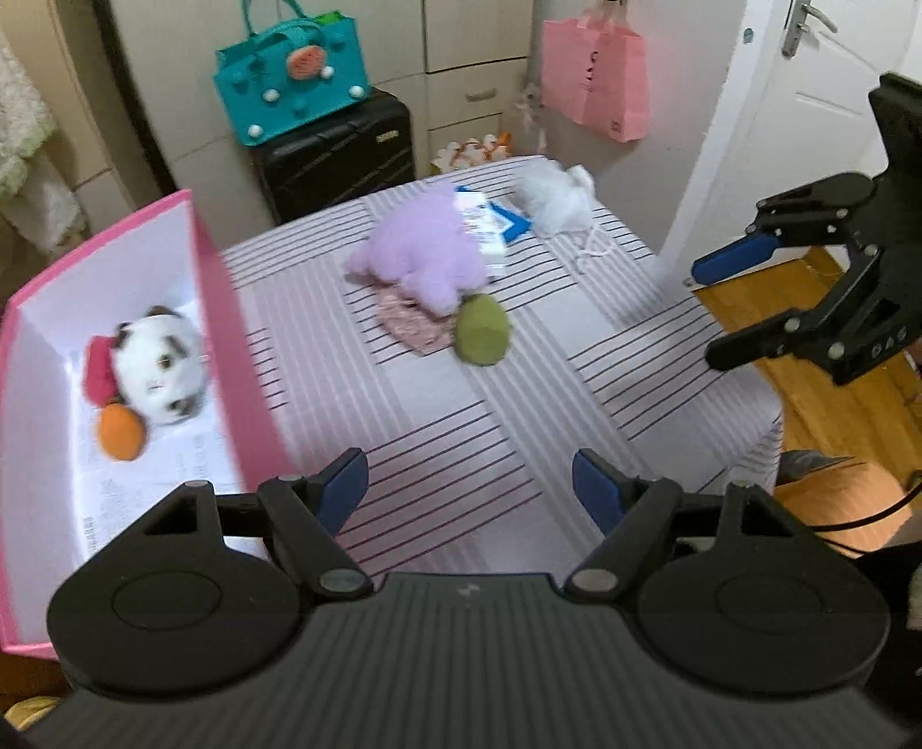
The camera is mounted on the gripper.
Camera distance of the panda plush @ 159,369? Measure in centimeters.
Roughly 23.2 cm from the viewpoint.
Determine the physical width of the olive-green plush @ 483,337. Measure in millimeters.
I'd put it at 39 mm.
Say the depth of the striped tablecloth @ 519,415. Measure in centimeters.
The depth is 28.8 cm.
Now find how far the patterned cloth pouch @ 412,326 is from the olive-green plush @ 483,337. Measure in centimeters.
That's roughly 5.0 cm.
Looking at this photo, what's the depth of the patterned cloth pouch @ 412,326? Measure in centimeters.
Estimated at 29.9 cm.
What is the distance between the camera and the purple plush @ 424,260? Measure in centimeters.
Around 27.8 cm.
